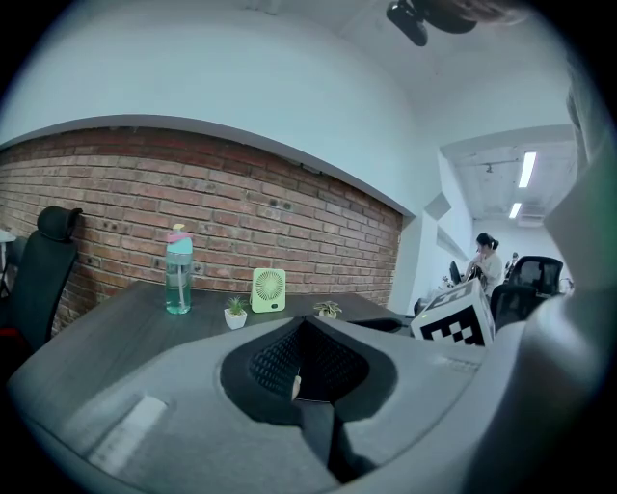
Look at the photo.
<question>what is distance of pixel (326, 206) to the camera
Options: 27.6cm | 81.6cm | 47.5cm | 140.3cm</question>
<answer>81.6cm</answer>
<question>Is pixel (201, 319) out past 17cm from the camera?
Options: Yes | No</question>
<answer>Yes</answer>
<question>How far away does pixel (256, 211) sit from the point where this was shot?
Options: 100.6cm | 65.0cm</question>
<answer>65.0cm</answer>
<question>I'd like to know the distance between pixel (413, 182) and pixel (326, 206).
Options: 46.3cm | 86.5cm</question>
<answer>86.5cm</answer>
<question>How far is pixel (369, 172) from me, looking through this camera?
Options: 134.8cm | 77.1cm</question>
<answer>77.1cm</answer>
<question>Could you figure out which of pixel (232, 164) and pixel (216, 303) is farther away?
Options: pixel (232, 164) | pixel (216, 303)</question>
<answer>pixel (232, 164)</answer>
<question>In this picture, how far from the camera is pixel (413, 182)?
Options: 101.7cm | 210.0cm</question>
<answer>101.7cm</answer>
